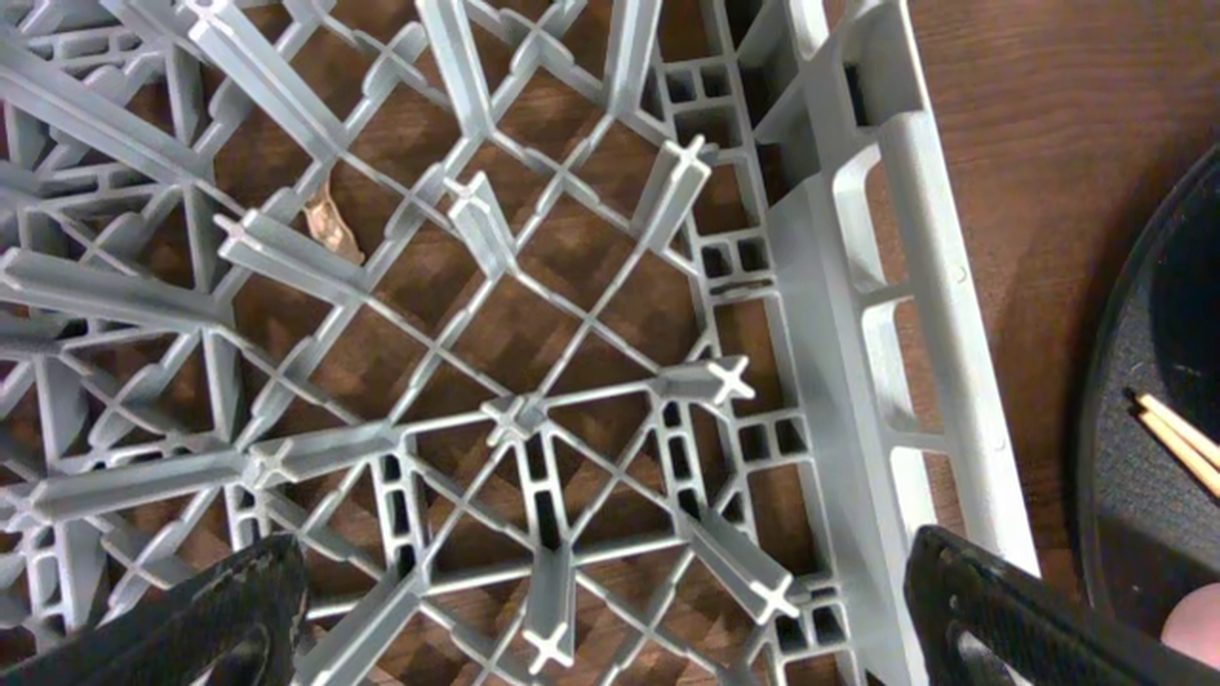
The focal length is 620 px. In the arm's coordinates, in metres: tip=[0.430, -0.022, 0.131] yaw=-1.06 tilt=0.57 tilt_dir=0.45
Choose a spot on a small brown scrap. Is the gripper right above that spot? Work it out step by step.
Small brown scrap: pixel (336, 227)
Going straight down, the gripper lands at: (594, 477)
Gap right in the image ≈ -0.100 m
Gap up in the image ≈ 0.092 m
Image right, in the arm's axes = (cos(yaw), sin(yaw)) = (cos(-1.06), sin(-1.06)) = (0.489, -0.872)
Image up, in the arm's axes = (-sin(yaw), cos(yaw)) = (0.872, 0.489)
Move = gap right × image right + gap up × image up = -0.100 × (0.489, -0.872) + 0.092 × (0.872, 0.489) = (0.031, 0.132) m
Target = tip + move = (0.430, -0.022) + (0.031, 0.132) = (0.461, 0.110) m
Distance to move = √(0.031² + 0.132²) = 0.136 m
Lined up (within 0.02 m)? 0.136 ≥ 0.02, so no
